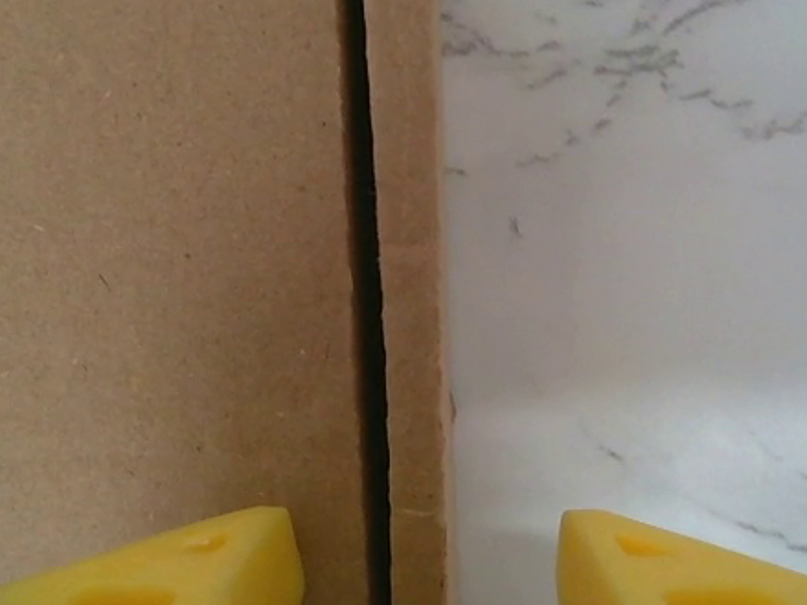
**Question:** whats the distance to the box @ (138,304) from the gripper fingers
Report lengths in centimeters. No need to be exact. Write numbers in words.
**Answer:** Five centimetres.

